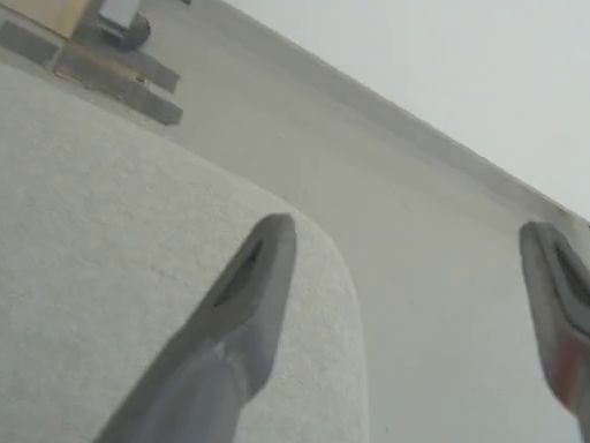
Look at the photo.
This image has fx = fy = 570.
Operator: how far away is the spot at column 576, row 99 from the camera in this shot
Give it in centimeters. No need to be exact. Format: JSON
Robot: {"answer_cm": 101}
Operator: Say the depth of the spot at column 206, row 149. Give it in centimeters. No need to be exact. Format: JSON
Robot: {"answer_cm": 89}
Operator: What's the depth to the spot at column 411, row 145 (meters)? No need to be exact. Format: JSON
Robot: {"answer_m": 1.20}
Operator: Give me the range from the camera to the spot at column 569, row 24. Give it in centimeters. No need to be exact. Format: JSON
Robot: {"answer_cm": 89}
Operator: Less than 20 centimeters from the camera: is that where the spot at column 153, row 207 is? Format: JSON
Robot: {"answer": false}
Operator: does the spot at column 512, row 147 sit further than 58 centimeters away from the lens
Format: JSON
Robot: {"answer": true}
